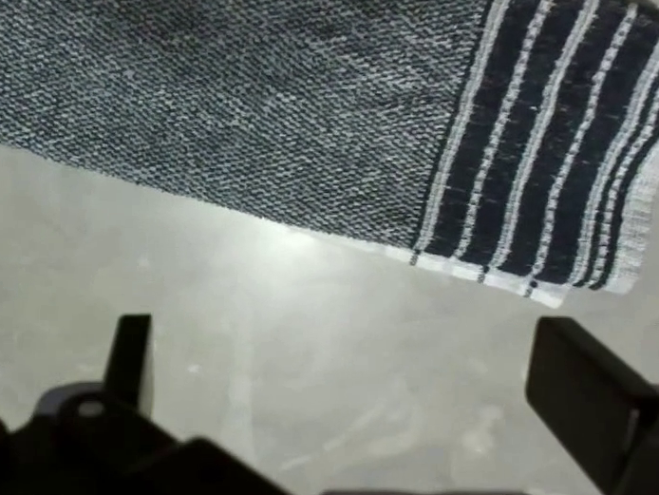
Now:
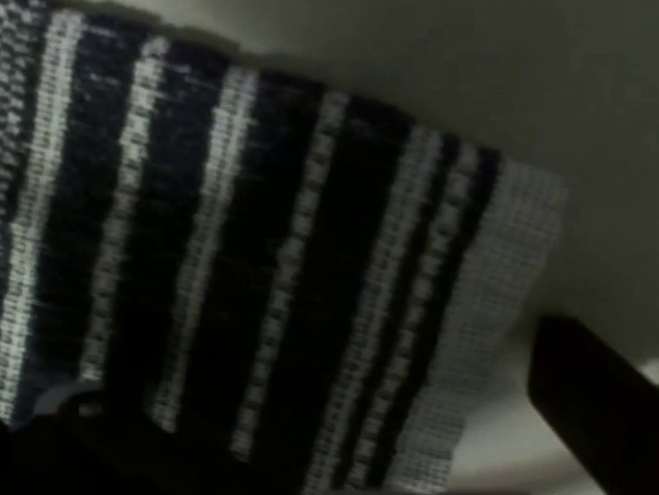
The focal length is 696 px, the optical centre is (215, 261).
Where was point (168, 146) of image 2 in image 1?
[552, 28]
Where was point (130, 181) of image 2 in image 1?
[528, 45]
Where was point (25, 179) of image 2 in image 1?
[479, 45]
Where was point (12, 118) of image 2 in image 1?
[476, 16]
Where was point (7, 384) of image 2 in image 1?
[452, 147]
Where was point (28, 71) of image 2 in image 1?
out of view
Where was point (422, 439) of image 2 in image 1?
[649, 166]
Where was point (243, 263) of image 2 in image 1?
[579, 84]
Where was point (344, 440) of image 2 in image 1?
[613, 168]
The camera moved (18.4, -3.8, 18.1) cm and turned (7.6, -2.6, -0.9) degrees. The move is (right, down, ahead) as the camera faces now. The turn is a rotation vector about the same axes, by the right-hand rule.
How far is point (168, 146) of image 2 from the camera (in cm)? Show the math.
In image 1: (552, 28)
Lens distortion: small
Without the rotation = (552, 28) rotated by (-7.6, 2.6, 0.9) degrees = (582, 128)
Shift in x = 582 - 168 = 414 px
Pixels from centre = 582 - 215 = 367 px
Depth = (focal length * move right - pixels from centre * move ahead) / shift = (696 * 18.4 - 367 * 18.1) / 414 = (12806.4 - 6642.7) / 414 = 6163.7 / 414 = 14.9 cm
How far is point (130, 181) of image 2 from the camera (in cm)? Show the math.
In image 1: (528, 45)
Lens distortion: small
Without the rotation = (528, 45) rotated by (-7.6, 2.6, 0.9) degrees = (559, 144)
Shift in x = 559 - 130 = 429 px
Pixels from centre = 559 - 215 = 344 px
Depth = (focal length * move right - pixels from centre * move ahead) / shift = (696 * 18.4 - 344 * 18.1) / 429 = (12806.4 - 6226.4) / 429 = 6580 / 429 = 15.3 cm
